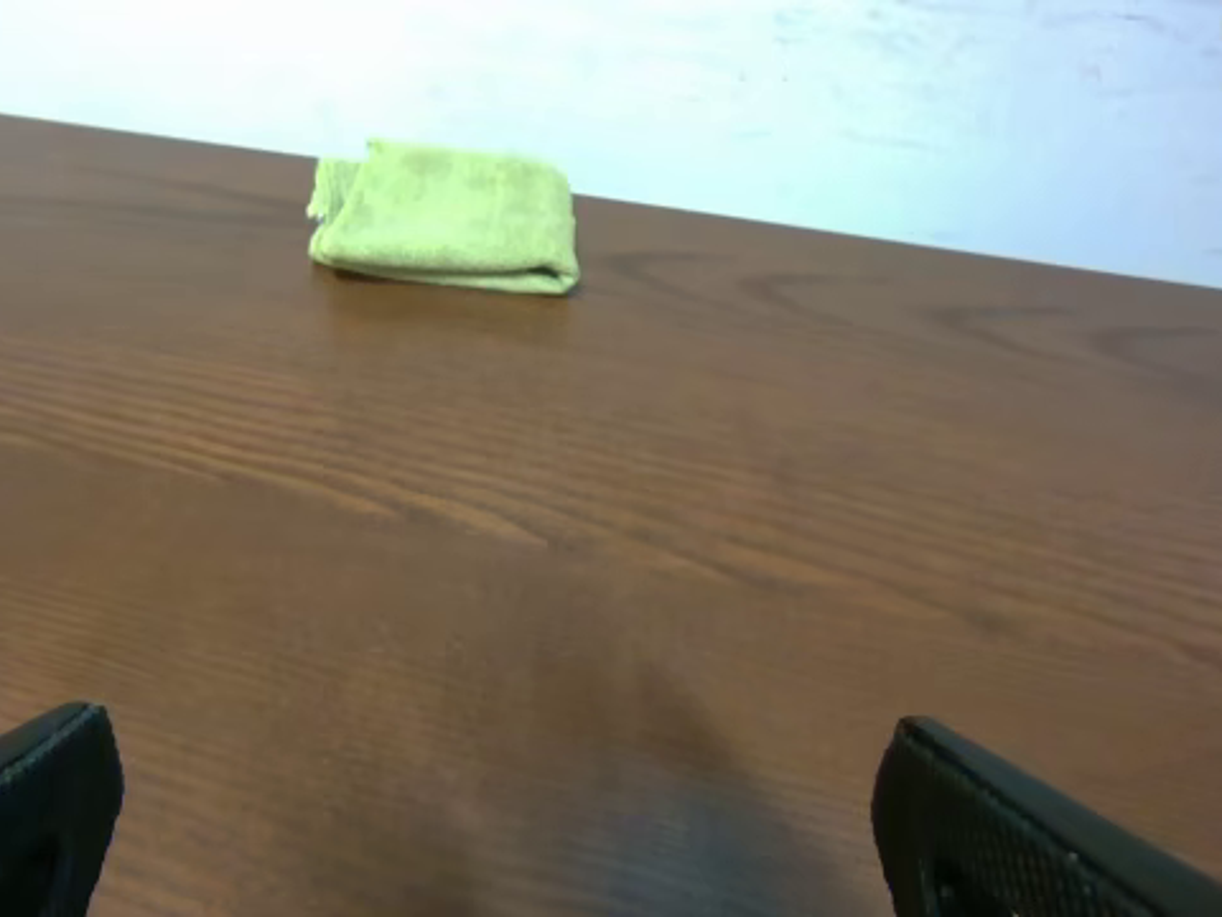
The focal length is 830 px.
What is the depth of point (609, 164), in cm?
61.9
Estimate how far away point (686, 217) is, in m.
0.57
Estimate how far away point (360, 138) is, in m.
0.65
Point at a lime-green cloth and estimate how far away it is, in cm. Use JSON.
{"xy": [439, 215], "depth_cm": 47.3}
